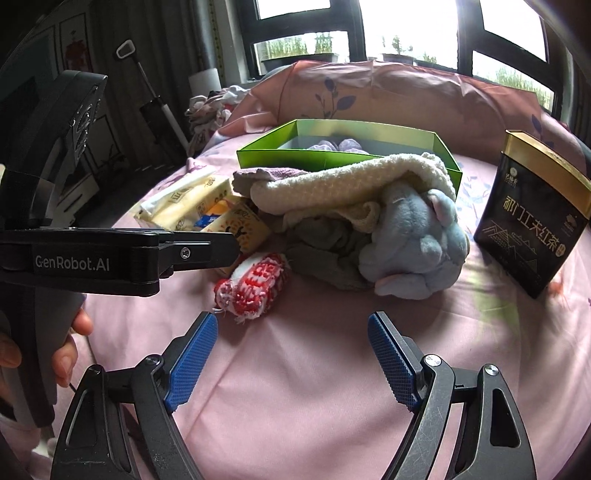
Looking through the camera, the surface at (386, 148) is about 36.1 cm away.
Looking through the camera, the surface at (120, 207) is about 136.6 cm away.
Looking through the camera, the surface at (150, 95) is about 90.4 cm away.
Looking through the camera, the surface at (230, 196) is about 29.6 cm away.
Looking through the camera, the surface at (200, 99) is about 60.4 cm away.
